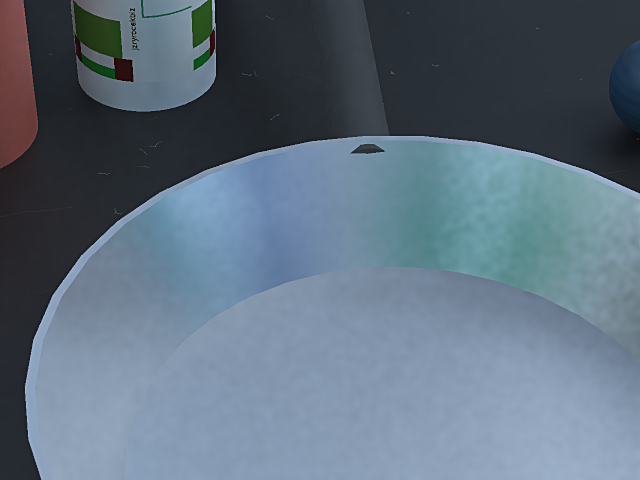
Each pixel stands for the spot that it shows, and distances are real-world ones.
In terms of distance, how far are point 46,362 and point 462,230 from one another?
6.73 inches

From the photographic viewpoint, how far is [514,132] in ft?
2.03

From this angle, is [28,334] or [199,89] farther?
[199,89]

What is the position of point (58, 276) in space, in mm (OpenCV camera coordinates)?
(-97, 14, 539)

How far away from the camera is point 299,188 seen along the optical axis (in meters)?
0.53

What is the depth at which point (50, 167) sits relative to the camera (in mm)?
590

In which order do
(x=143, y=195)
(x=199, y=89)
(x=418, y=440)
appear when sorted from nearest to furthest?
1. (x=418, y=440)
2. (x=143, y=195)
3. (x=199, y=89)

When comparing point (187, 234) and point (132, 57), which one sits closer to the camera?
point (187, 234)

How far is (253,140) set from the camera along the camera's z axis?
609 mm

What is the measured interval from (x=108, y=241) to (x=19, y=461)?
0.08 metres

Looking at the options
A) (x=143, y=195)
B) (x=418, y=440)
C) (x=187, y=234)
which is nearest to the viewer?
(x=418, y=440)

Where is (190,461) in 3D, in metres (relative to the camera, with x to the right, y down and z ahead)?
(-0.042, 0.071, 0.465)

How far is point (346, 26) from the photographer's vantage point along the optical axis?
0.57m

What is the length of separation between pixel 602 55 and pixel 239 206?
22.8 centimetres

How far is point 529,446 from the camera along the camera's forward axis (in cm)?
47.3

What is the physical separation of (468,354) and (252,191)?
3.83 inches

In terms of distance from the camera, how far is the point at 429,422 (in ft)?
1.58

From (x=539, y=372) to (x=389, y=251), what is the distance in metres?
0.08

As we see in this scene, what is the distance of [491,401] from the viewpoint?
1.603 ft

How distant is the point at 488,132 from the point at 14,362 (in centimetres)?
23.0

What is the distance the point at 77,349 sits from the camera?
0.46 metres

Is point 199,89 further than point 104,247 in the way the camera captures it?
Yes

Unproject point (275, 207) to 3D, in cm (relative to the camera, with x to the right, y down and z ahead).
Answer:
(-1.6, -1.2, 52.8)
